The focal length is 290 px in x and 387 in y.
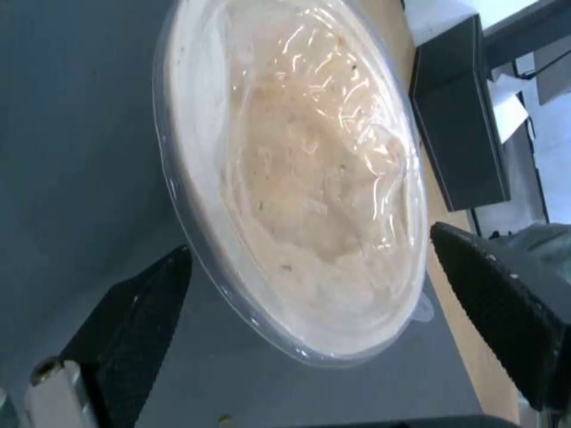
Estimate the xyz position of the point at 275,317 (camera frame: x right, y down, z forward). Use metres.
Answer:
(-0.004, 0.028, 0.108)

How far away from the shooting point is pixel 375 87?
0.601 feet

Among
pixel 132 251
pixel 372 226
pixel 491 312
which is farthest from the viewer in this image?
pixel 372 226

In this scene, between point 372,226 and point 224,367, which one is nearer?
point 224,367

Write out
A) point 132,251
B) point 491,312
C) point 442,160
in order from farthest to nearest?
point 442,160
point 132,251
point 491,312

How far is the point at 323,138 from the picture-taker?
7.36 inches

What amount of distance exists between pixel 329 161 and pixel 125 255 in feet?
0.41

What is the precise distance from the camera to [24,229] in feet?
0.33

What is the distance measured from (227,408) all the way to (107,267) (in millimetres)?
80

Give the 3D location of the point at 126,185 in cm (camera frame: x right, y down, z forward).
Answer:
(-7.0, -1.1, 12.7)

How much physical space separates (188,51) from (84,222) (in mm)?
68

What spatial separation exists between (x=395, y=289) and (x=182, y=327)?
5.30 inches

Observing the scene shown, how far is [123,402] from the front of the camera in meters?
0.07

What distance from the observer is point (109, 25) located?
5.10 inches

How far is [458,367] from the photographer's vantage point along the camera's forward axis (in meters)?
0.46

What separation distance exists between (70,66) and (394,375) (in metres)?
0.31

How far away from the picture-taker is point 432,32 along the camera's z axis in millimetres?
464

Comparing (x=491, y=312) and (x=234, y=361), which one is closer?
(x=491, y=312)

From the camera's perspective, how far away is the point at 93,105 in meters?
0.12

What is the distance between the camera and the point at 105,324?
0.251ft

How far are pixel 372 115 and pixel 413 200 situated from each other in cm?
5.7

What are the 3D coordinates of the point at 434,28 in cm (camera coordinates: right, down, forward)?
(24.0, -22.8, 46.2)
